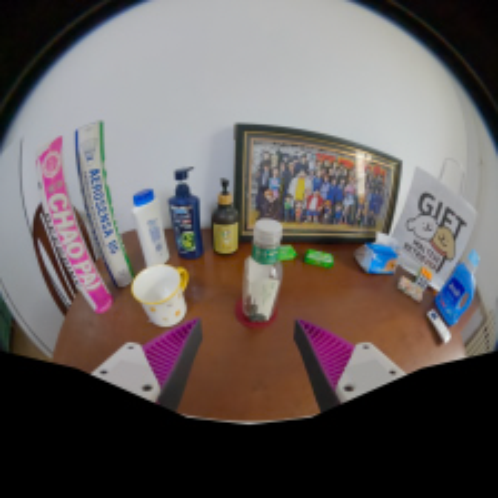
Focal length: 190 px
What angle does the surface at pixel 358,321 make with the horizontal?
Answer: ~0°
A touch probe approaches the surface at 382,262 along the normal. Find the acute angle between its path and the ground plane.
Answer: ~28°
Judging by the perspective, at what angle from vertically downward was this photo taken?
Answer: ~54°
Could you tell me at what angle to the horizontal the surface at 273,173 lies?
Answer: ~78°
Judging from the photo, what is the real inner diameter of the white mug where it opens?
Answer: ~3.5 inches
